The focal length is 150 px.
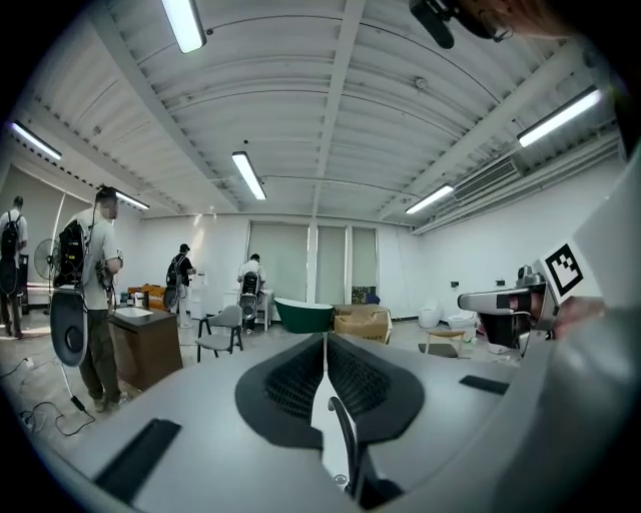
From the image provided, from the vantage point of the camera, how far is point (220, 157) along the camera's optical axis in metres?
1.836

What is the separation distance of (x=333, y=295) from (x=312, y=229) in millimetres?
1730

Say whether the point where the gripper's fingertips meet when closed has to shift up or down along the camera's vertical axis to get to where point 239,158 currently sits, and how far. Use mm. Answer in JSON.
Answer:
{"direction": "up", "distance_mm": 1291}

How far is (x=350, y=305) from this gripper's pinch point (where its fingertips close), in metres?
3.468

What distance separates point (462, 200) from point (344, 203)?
2557 millimetres

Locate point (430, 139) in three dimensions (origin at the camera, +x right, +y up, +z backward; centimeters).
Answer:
(135.6, 153.9, -142.4)

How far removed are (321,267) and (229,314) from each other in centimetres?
249.1

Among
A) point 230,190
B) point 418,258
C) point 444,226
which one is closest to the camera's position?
point 230,190

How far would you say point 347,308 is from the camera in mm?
3068

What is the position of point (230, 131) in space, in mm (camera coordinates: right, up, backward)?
(-1190, 1614, -1409)

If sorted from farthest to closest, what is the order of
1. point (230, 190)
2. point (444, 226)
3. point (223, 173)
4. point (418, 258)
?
point (418, 258), point (444, 226), point (230, 190), point (223, 173)

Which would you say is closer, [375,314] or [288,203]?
[375,314]

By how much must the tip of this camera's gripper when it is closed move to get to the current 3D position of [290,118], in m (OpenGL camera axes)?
(-0.393, 1.653, -1.239)

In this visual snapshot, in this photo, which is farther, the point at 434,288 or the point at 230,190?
the point at 434,288

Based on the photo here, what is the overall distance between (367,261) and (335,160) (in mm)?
2637

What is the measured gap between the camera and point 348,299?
373.2cm

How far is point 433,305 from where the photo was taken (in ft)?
11.139

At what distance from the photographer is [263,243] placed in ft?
12.135

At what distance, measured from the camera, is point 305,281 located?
369.7cm

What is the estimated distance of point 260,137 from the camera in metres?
1.590

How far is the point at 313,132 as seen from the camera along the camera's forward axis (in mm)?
1564

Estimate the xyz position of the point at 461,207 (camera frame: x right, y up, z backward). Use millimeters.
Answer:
(2768, 1039, -2392)

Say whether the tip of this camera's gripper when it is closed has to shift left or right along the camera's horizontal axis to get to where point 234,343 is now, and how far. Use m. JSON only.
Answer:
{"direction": "left", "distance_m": 0.958}

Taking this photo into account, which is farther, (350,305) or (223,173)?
(350,305)

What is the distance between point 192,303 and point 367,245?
4626mm

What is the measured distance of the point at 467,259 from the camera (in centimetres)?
264.8

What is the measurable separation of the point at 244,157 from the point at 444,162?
267.8 centimetres
